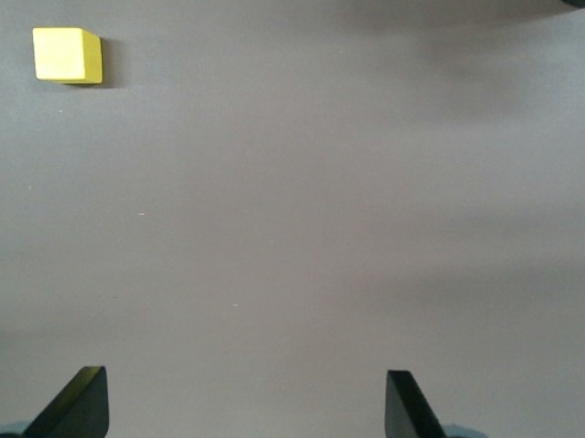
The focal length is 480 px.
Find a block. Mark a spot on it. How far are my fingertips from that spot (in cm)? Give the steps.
Where the fingertips would meet: pixel (251, 382), depth: about 16.4 cm
Block: pixel (68, 55), depth: about 46.6 cm
Ahead = object depth - fingertip depth = 46.6 - 16.4 = 30.2 cm
Right of the fingertips: about -20.1 cm
Down from the fingertips: about -21.1 cm
Straight-line distance = sqrt(ahead^2 + right^2 + down^2) = sqrt(30.2^2 + (-20.1)^2 + (-21.1)^2) = 42.0 cm
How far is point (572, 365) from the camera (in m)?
0.57
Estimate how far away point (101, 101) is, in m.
0.52
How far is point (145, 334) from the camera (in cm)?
57.3
